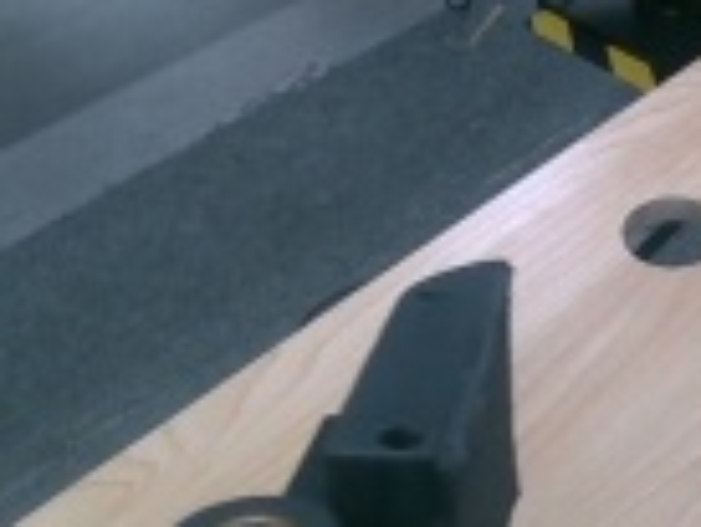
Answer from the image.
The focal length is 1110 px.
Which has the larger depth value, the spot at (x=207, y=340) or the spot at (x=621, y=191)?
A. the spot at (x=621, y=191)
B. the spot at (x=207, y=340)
B
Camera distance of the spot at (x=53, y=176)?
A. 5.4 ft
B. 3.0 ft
A
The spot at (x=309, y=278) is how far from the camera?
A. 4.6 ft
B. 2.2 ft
A
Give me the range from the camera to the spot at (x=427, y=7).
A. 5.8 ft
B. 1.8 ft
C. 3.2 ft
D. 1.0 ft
A
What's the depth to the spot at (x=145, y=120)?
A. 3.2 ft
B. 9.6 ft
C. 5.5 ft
C
